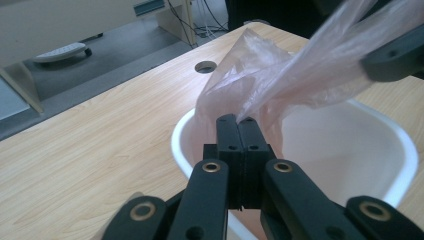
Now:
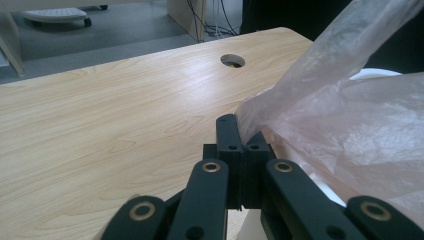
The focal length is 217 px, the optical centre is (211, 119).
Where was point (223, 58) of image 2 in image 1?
[197, 66]
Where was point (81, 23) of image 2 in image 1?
[82, 54]
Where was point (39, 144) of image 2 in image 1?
[57, 172]
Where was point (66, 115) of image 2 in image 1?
[73, 145]
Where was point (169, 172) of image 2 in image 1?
[156, 174]
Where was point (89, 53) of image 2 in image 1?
[95, 80]
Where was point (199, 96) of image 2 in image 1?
[177, 106]
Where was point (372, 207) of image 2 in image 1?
on the gripper
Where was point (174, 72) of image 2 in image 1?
[155, 89]
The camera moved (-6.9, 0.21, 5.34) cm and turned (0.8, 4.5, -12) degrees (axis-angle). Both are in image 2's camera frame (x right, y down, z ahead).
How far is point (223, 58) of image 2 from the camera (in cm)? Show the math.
Same point in image 1: (197, 66)
Lens distortion: small
With the camera's turn undone = (197, 66) rotated by (-0.8, -4.5, 12) degrees = (191, 65)
Parallax in x = 191 - 223 = -32 px
Pixels from centre = 191 - 211 = -20 px
Depth = (focal length * move right - pixels from centre * move ahead) / parallax = (217 * (-6.9) - (-20) * 5.34) / (-32) = (-1497.3 - (-106.8)) / (-32) = -1390.5 / (-32) = 43.5 cm
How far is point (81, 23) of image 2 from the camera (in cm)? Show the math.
Same point in image 1: (82, 54)
Lens distortion: small
With the camera's turn undone = (82, 54) rotated by (-0.8, -4.5, 12) degrees = (76, 26)
Parallax in x = 76 - 81 = -5 px, too small to triangulate
Depth ~ 170.4 cm
